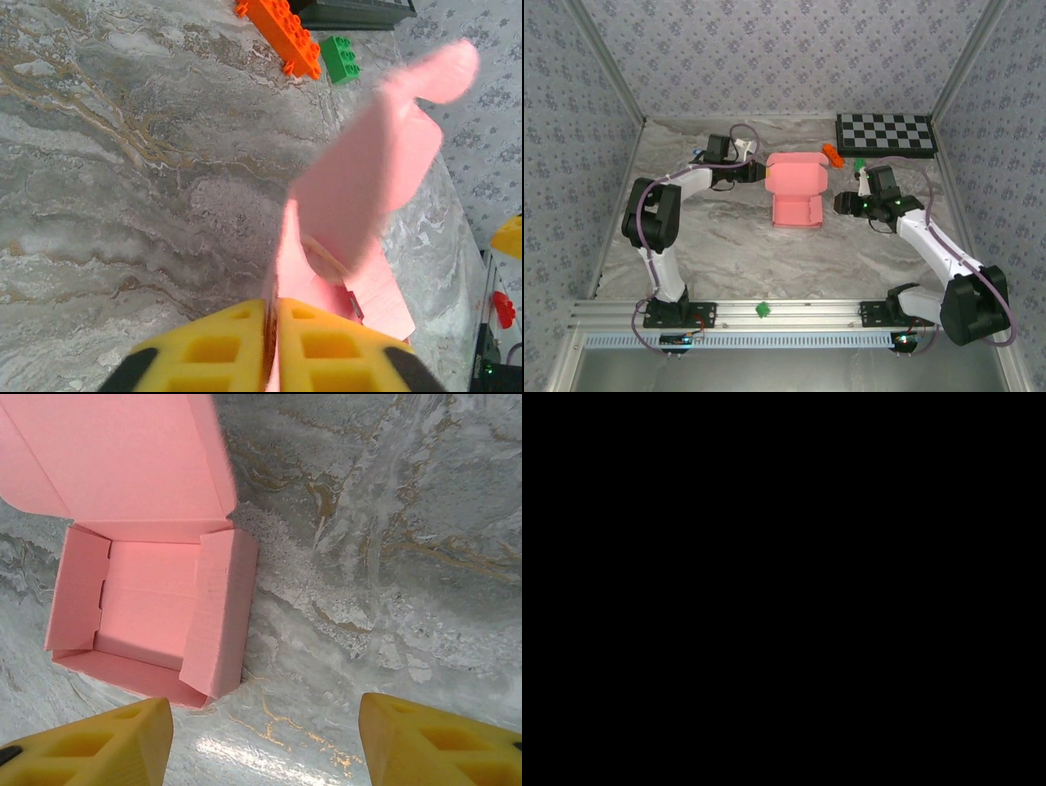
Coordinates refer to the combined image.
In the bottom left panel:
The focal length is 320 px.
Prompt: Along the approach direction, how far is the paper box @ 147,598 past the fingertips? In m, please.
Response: 0.164m in the pointing direction.

